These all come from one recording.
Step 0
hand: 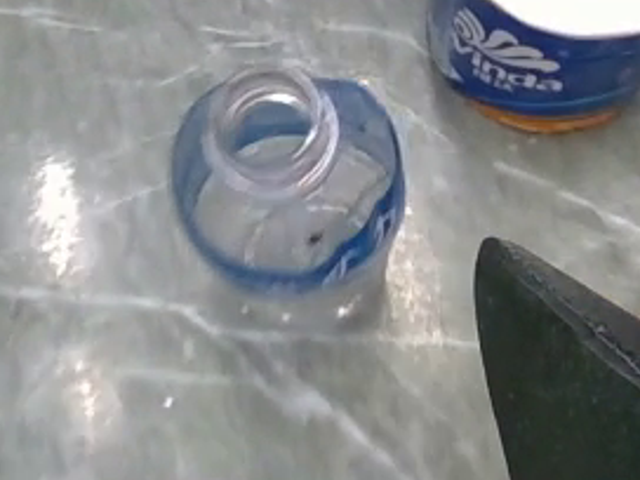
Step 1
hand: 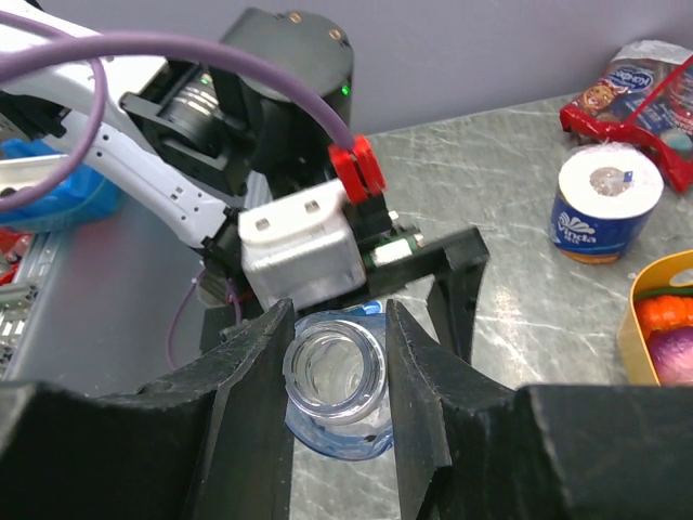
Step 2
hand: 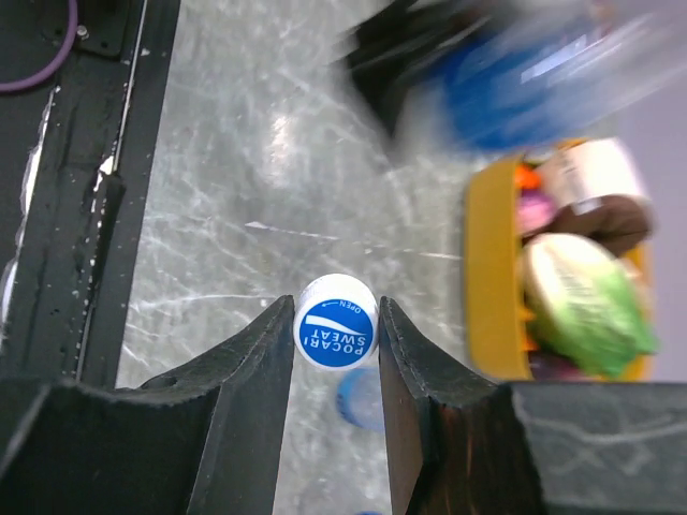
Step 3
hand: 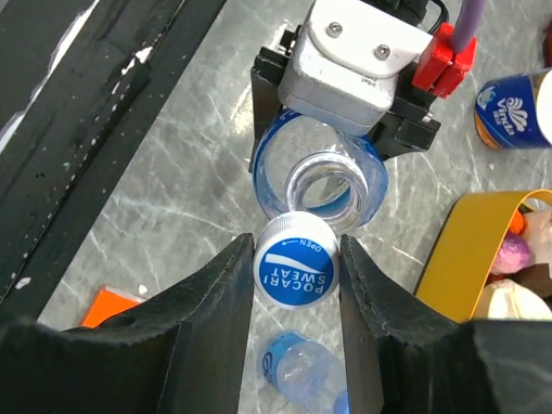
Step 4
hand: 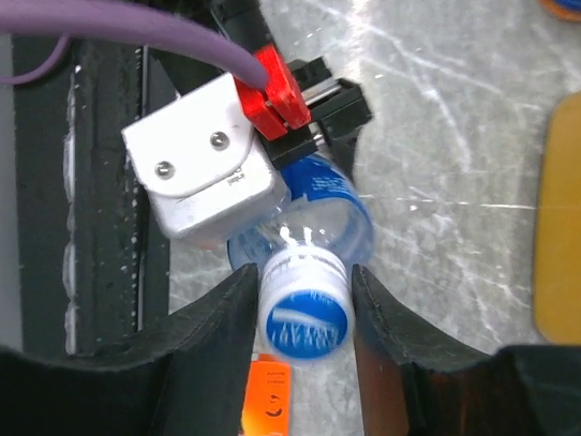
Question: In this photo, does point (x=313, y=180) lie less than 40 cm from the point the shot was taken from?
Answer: yep

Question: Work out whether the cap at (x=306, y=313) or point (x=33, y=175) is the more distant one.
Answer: point (x=33, y=175)

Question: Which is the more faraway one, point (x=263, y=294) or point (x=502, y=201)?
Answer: point (x=502, y=201)

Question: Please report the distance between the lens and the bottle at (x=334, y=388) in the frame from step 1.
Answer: 16 cm

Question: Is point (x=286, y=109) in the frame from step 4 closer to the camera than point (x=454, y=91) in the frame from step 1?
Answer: yep

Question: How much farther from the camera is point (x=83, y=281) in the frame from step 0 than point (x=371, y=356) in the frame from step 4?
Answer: 33 cm

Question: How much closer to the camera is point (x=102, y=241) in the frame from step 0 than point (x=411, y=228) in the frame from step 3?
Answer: 15 cm

